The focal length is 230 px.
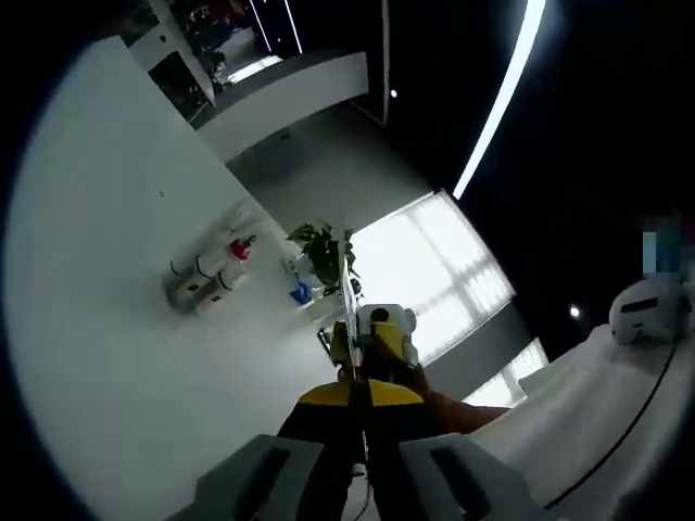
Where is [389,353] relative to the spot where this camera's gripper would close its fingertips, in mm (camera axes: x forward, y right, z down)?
(35, 25, 6)

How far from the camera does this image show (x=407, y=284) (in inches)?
101.72

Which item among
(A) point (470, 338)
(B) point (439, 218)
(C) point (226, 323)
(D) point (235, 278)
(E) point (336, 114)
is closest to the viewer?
(D) point (235, 278)

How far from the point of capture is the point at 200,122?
164.3cm

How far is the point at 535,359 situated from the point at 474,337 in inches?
49.10

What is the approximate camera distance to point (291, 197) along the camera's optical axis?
9.205ft

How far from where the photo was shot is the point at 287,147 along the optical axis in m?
2.94

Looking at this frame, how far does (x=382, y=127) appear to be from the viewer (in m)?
2.98

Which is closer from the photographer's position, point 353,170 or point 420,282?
point 420,282

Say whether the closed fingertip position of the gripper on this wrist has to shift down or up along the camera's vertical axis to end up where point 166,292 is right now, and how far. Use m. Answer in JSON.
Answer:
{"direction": "up", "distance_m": 0.025}

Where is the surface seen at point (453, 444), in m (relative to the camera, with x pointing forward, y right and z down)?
(0.050, 0.028, 0.050)

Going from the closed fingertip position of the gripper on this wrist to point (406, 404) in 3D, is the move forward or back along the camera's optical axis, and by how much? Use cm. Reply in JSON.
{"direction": "back", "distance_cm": 4.4}

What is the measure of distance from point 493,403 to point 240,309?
3201mm

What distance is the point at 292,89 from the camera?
187.5 cm

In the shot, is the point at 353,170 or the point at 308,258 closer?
the point at 308,258

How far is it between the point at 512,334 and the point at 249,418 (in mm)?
3123

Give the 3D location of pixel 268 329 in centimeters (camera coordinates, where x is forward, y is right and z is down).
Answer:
(54.4, -22.7, 13.8)

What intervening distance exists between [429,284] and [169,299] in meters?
2.57

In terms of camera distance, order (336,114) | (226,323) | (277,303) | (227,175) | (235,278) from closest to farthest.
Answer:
(235,278) < (226,323) < (277,303) < (227,175) < (336,114)

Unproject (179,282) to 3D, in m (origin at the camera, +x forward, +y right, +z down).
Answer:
(0.252, -0.251, 0.011)

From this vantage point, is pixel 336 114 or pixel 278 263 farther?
pixel 336 114

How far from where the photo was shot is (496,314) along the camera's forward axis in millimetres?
2488

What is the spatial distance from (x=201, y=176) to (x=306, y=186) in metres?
2.42

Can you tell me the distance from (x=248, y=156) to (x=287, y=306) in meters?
3.23

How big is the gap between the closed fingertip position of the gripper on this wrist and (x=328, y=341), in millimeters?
896

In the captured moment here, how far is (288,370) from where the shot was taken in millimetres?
506

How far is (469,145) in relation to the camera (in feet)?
6.86
